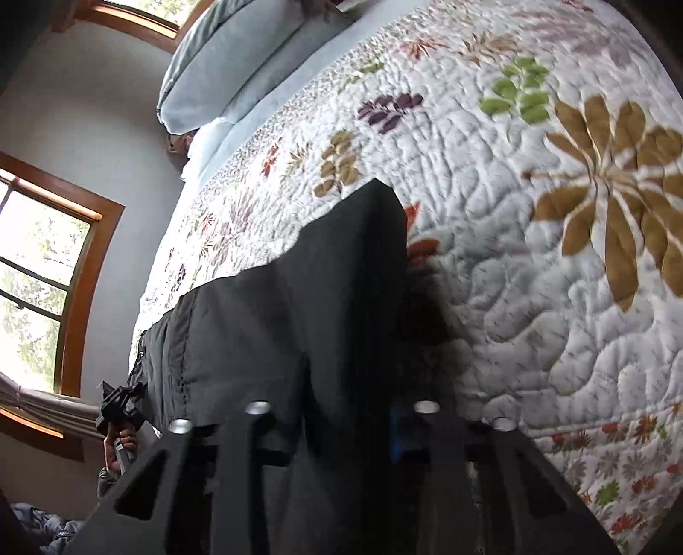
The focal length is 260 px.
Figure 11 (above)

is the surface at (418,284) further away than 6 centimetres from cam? Yes
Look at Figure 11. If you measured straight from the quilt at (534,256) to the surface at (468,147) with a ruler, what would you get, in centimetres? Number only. 8.8
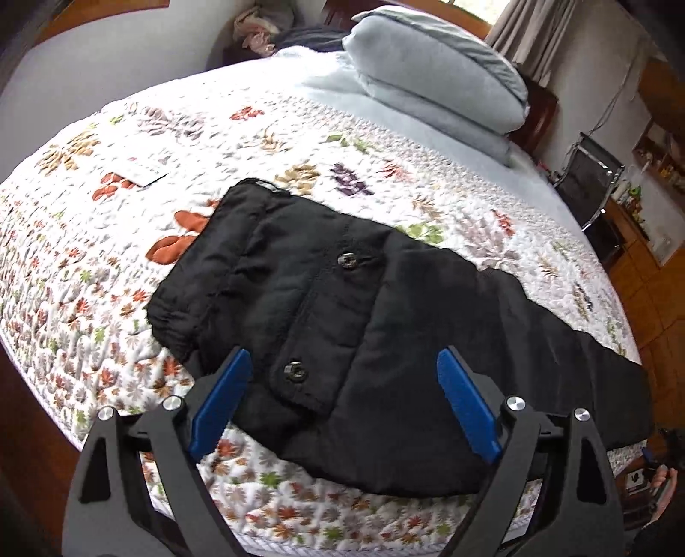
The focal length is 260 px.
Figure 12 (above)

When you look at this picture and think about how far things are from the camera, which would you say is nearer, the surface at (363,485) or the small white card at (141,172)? surface at (363,485)
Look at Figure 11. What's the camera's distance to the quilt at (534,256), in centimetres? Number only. 9.6
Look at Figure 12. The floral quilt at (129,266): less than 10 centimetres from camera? No
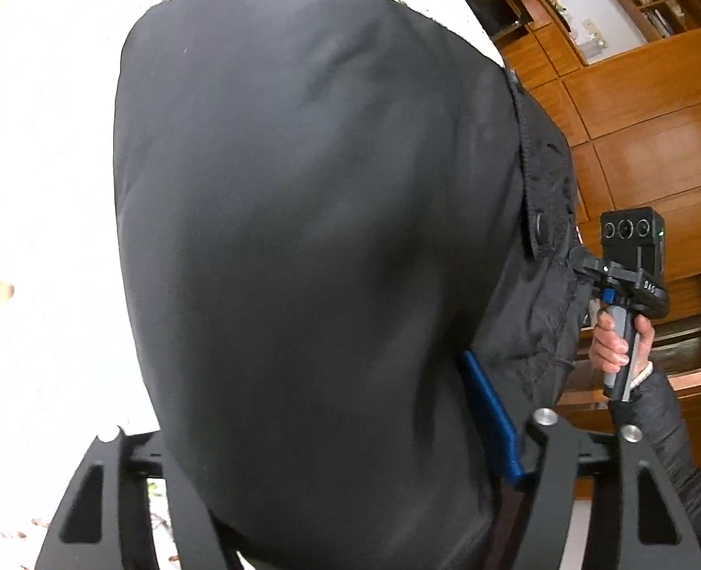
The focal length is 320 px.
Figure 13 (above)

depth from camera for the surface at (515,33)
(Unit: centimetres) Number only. 119.2
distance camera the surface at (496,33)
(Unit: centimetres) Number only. 106.7
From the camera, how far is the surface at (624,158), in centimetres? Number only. 102.9
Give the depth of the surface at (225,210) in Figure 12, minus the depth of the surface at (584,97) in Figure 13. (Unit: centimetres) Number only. -89.8
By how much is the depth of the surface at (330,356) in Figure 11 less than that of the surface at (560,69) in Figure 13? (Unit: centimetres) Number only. 100.7
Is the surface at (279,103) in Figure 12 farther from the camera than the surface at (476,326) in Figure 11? Yes
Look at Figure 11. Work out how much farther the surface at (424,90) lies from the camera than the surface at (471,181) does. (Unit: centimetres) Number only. 5.1
